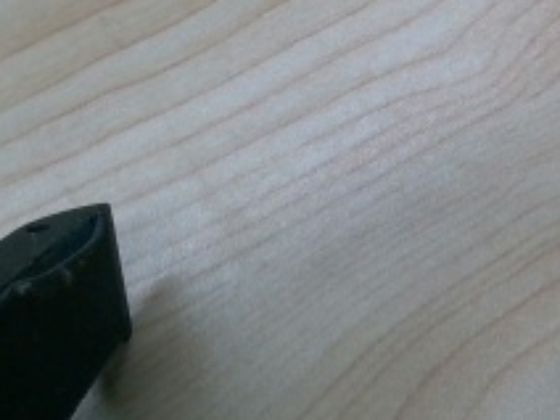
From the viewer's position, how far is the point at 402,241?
3.92 inches

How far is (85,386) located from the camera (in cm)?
7.8

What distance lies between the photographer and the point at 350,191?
10.5cm

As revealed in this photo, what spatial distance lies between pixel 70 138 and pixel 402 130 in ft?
0.210

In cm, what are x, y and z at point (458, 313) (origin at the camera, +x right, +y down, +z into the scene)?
(3.0, 1.7, 9.3)

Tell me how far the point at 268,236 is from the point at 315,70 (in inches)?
1.46

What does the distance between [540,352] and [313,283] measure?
1.56 inches

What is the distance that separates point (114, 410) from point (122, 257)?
1.04 inches

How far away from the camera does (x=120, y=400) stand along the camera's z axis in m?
0.095

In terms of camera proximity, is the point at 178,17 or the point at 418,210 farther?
the point at 178,17

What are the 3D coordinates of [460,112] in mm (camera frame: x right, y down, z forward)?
(35, -19, 109)

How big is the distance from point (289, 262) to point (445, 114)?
1.66 inches

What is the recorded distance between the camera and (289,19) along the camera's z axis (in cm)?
12.4

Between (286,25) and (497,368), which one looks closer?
(497,368)

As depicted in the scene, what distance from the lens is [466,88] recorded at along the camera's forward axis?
4.39 inches

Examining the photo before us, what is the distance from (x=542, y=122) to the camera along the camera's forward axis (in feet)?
0.347

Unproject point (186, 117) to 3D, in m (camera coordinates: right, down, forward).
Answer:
(-0.018, -0.018, 0.117)

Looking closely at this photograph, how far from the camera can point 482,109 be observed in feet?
0.357

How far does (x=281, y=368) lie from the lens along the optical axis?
0.093 m

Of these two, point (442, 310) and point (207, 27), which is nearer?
point (442, 310)
